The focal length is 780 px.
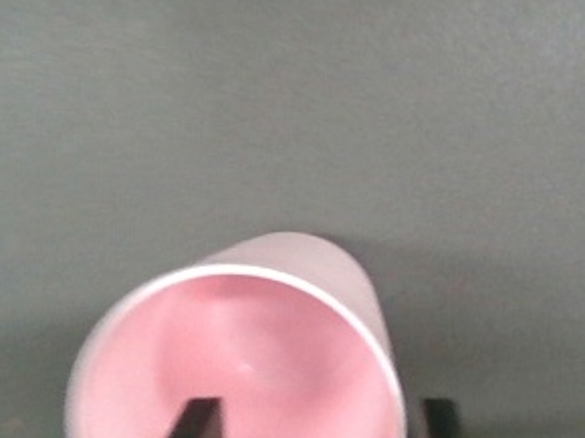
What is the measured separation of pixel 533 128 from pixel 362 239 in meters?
0.066

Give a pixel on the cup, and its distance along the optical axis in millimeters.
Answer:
(289, 388), 234 millimeters

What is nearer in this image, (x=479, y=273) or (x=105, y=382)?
(x=105, y=382)

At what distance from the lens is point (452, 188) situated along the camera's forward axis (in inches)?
9.86

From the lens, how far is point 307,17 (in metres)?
0.252

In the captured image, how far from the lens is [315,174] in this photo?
0.840 ft

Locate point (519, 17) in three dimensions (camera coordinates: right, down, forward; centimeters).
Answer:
(7.3, -6.5, 24.3)

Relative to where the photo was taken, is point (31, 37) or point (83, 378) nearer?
point (83, 378)

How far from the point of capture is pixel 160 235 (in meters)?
0.265

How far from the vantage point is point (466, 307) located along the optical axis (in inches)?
9.97

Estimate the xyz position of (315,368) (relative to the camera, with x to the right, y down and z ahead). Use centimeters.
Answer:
(0.7, 4.4, 23.4)

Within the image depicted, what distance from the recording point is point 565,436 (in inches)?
9.94

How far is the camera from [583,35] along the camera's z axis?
0.241 meters

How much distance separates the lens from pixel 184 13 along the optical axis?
25.8cm

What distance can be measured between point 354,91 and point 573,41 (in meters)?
0.073

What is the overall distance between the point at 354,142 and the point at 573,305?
0.089 meters

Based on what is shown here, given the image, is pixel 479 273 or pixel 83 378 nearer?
pixel 83 378

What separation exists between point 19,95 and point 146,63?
0.045 metres
